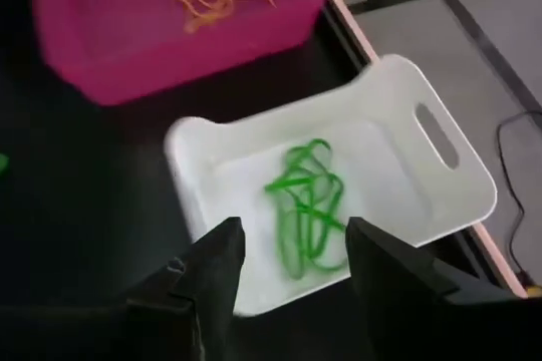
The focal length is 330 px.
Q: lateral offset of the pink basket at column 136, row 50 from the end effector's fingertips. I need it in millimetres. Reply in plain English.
Roughly 123 mm left for the pink basket at column 136, row 50.
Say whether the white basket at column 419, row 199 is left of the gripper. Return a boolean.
false
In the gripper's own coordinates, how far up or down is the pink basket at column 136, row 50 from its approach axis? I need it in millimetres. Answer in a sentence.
Move 60 mm up.
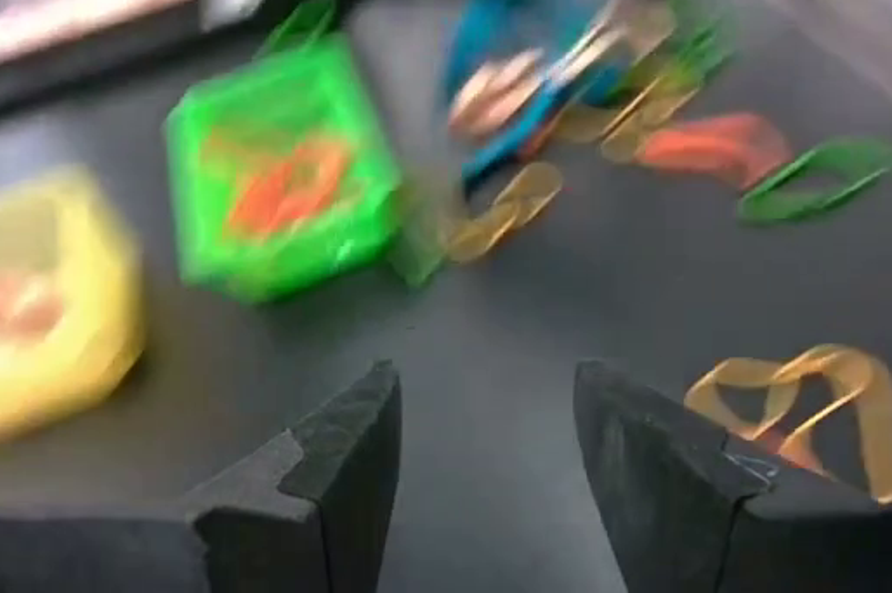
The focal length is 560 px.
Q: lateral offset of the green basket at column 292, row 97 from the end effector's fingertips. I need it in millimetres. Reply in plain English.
Roughly 115 mm left for the green basket at column 292, row 97.
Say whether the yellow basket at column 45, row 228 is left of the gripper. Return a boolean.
true
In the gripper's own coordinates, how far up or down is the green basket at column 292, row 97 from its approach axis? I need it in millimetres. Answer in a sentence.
Move 45 mm up.
